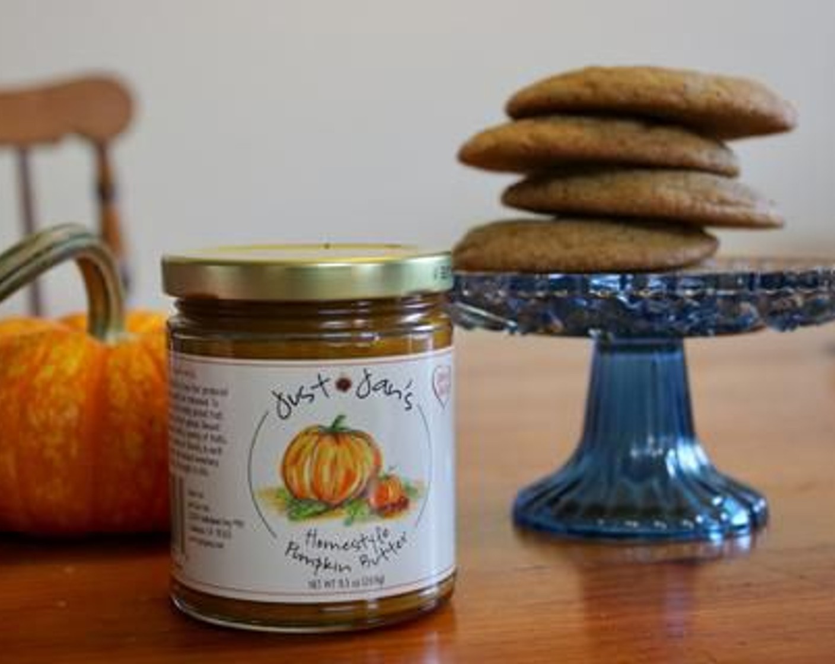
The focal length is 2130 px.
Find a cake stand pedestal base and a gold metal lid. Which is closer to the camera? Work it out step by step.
Cake stand pedestal base: pixel (639, 459), depth ≈ 66.0 cm
Gold metal lid: pixel (307, 271), depth ≈ 52.4 cm
Compare the depths: 52.4 < 66.0
Closer: gold metal lid
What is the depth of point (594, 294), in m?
0.608
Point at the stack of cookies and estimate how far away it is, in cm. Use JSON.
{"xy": [621, 169], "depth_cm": 62.8}
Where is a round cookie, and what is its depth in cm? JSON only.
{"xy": [660, 99], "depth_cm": 61.9}
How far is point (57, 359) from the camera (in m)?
0.634
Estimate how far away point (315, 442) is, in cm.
52.7
